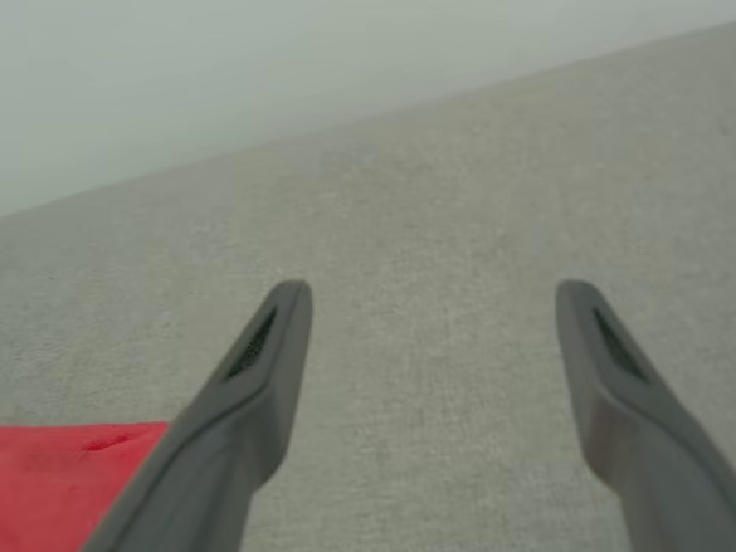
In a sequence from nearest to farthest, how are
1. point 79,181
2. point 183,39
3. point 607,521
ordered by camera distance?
1. point 607,521
2. point 183,39
3. point 79,181

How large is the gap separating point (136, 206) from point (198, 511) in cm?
44.0

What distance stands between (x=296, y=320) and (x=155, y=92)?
0.630m

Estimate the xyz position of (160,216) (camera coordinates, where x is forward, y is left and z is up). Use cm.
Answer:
(44.6, 14.6, 4.2)

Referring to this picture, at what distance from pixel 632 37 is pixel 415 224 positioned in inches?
15.44

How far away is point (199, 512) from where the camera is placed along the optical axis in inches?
2.74

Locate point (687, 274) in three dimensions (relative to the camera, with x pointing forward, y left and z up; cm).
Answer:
(25.6, -14.0, 0.1)

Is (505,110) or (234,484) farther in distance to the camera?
(505,110)

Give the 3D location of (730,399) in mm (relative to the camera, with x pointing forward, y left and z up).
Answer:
(215, -134, -46)

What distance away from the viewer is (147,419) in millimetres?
302

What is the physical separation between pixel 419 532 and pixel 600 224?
0.168 meters

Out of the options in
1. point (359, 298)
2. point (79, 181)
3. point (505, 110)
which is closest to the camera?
point (359, 298)

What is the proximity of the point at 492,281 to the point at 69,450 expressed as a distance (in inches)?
8.12

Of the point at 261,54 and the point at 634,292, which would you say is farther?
the point at 261,54

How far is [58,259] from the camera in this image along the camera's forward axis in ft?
1.475

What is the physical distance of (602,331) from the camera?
0.295ft

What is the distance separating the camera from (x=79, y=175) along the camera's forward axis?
73.9 cm

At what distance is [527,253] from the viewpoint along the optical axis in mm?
294

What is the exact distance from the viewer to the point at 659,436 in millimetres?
72

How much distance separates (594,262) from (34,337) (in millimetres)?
324

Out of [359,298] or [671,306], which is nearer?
[671,306]

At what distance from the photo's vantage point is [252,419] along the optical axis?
0.083 metres

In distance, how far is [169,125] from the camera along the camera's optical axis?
68.4 centimetres
